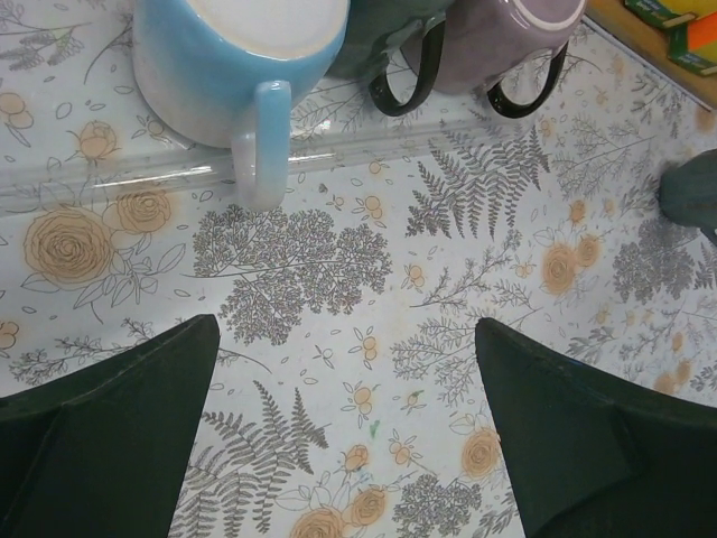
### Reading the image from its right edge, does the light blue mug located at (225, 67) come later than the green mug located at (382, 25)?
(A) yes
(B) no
A

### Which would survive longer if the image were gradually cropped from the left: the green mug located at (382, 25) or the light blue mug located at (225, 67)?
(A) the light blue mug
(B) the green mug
B

